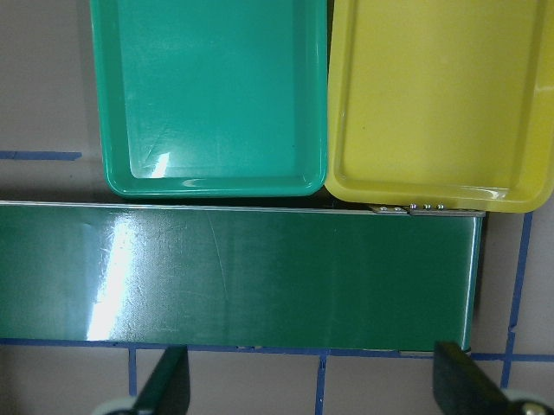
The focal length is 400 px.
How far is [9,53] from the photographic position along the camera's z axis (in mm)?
462

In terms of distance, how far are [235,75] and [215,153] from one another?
0.092 metres

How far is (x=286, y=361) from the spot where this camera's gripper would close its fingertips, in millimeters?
388

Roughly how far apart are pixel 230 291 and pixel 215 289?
0.63 inches

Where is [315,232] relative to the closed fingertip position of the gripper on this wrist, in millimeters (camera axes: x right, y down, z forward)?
(27, -33, 260)

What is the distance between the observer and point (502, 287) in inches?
19.88

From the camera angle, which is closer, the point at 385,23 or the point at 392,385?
the point at 385,23

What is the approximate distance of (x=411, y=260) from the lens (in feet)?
1.391

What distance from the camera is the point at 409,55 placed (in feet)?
1.498

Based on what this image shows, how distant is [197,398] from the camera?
0.532 metres

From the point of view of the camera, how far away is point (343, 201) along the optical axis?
1.584 ft

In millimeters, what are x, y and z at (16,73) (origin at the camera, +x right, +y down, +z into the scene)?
(-305, -159, 466)

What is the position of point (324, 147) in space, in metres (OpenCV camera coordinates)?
(0.051, -0.068, 0.445)

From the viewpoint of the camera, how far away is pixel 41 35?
0.459 m

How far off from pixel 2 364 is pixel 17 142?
0.293 meters

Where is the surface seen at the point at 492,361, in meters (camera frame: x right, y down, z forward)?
(0.280, 0.200, 0.522)

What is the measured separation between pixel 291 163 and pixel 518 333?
366 mm

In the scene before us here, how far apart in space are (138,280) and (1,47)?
316 mm

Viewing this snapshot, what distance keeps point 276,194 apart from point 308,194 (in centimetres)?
3.6

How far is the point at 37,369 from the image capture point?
1.726 ft

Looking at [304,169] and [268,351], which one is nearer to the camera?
[304,169]

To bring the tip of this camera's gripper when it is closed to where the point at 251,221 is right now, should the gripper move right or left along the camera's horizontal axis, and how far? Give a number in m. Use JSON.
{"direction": "left", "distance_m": 0.040}

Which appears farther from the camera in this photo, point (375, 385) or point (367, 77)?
point (375, 385)

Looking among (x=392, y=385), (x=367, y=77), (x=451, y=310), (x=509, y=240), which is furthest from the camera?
(x=392, y=385)

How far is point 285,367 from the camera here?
52.3 centimetres

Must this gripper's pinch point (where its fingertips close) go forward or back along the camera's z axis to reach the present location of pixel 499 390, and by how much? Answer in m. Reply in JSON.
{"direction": "back", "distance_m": 0.048}

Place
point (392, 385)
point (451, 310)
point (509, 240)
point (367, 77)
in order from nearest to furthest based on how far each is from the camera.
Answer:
point (451, 310) → point (367, 77) → point (509, 240) → point (392, 385)
